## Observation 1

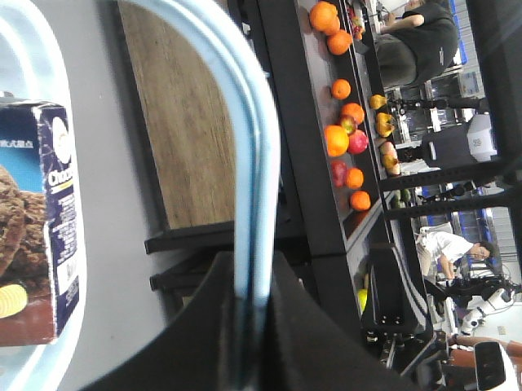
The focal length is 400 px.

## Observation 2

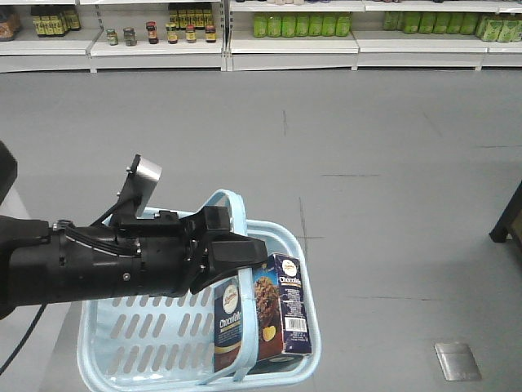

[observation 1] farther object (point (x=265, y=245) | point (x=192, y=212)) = point (x=192, y=212)
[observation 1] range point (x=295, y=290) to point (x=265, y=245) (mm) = 14
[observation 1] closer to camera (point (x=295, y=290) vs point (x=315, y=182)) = point (x=295, y=290)
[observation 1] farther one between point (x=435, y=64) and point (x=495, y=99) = point (x=435, y=64)
